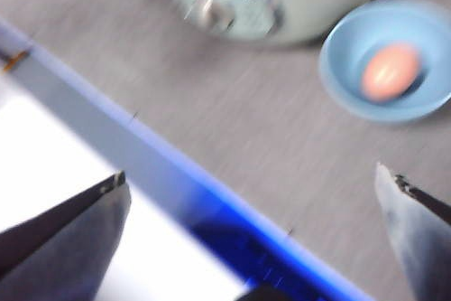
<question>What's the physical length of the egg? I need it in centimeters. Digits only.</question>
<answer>6.0</answer>
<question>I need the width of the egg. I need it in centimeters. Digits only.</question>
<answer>4.1</answer>
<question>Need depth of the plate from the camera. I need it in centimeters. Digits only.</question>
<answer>36.9</answer>
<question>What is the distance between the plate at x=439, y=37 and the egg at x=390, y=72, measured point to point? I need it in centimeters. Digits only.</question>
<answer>5.6</answer>
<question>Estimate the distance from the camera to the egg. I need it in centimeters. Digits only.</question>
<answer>36.4</answer>
